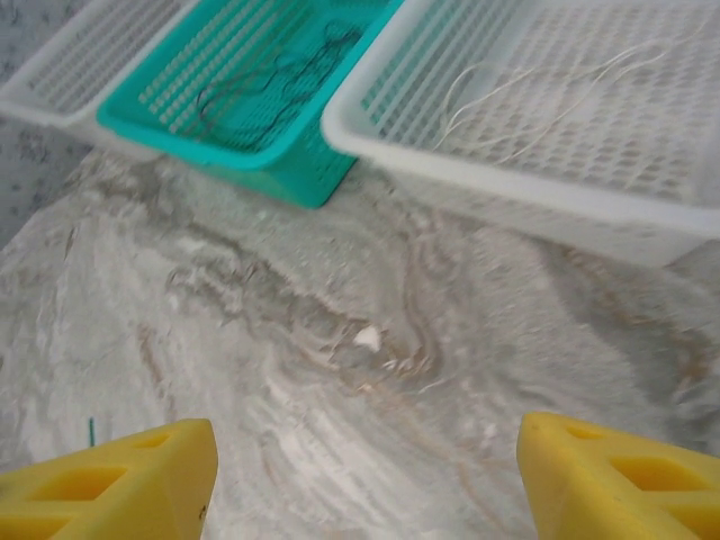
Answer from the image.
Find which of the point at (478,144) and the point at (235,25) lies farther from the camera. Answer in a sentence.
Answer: Of the two, the point at (478,144) and the point at (235,25), the farther is the point at (235,25).
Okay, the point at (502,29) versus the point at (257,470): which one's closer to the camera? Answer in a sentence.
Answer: In this photo, of the point at (502,29) and the point at (257,470), the one closer to the camera is the point at (257,470).
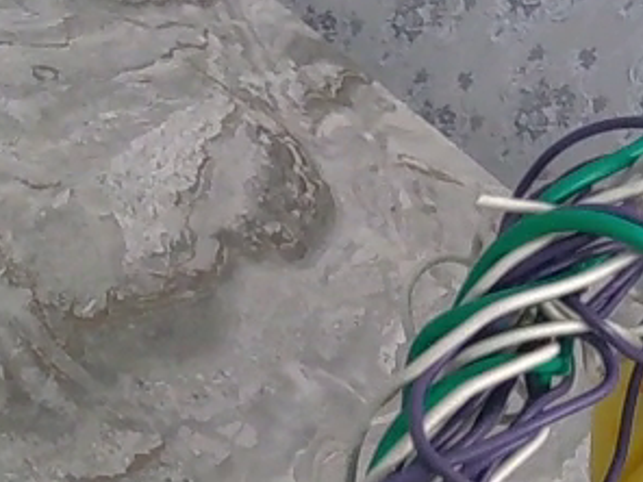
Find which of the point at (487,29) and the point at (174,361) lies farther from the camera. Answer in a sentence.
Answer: Of the two, the point at (487,29) and the point at (174,361), the farther is the point at (487,29).
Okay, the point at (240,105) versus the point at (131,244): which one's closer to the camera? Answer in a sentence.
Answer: In this photo, of the point at (240,105) and the point at (131,244), the one closer to the camera is the point at (131,244).
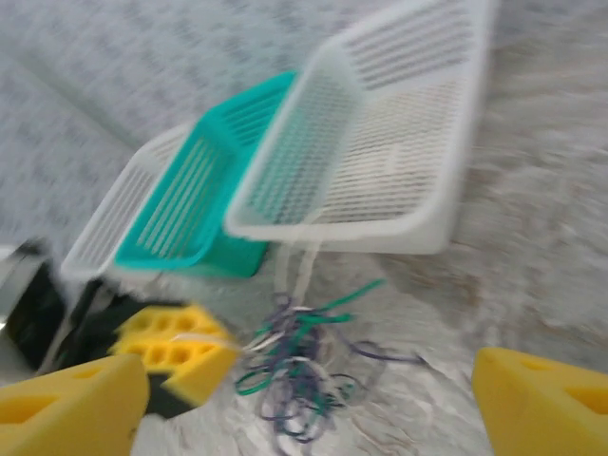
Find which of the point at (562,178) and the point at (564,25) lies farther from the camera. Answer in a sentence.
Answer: Of the two, the point at (562,178) and the point at (564,25), the farther is the point at (564,25).
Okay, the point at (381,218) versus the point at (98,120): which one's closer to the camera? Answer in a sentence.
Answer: In this photo, of the point at (381,218) and the point at (98,120), the one closer to the camera is the point at (381,218).
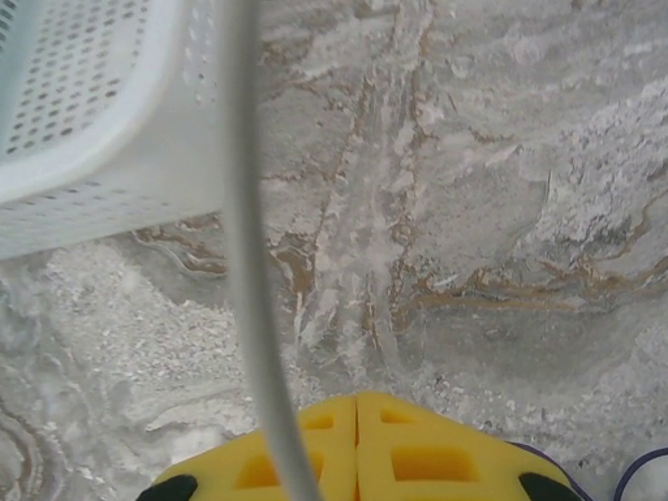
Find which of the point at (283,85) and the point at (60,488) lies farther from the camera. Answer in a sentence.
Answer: Of the two, the point at (283,85) and the point at (60,488), the farther is the point at (283,85).
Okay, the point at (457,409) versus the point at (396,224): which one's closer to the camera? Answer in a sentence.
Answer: In this photo, of the point at (457,409) and the point at (396,224), the one closer to the camera is the point at (457,409).
